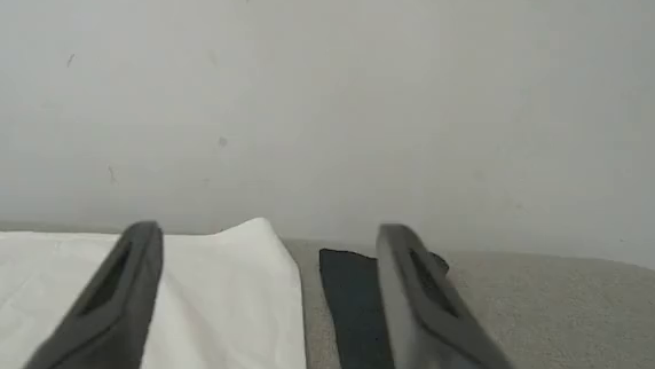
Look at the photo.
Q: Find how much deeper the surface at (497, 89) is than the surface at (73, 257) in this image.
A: 11.0 cm.
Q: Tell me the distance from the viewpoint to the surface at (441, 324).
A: It's roughly 8.6 cm from the lens.
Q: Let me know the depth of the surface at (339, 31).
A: Maybe 52.1 cm.
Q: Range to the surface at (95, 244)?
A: 45.9 cm.
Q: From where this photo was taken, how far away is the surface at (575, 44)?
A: Its depth is about 52.7 cm.
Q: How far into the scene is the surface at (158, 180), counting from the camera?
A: About 59.9 cm.
